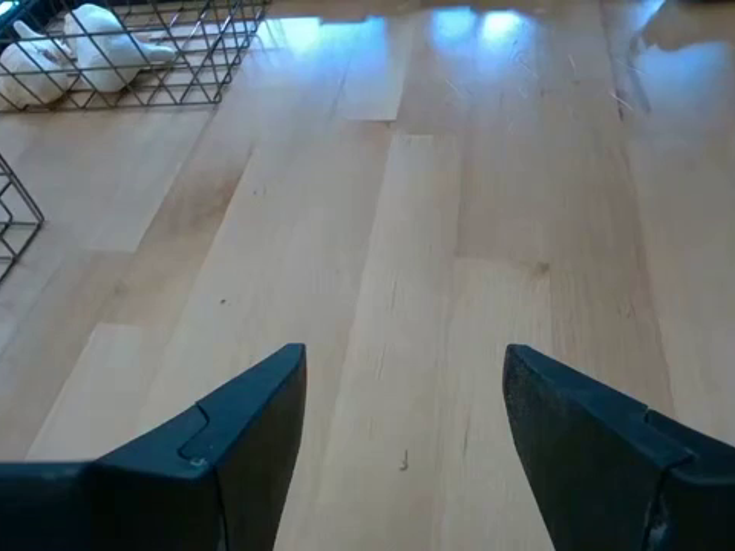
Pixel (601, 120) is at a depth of 0.31 metres.
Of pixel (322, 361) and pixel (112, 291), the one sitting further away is pixel (112, 291).
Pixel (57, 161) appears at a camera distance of 0.36 metres.
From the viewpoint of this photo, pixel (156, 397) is 0.23 metres away.
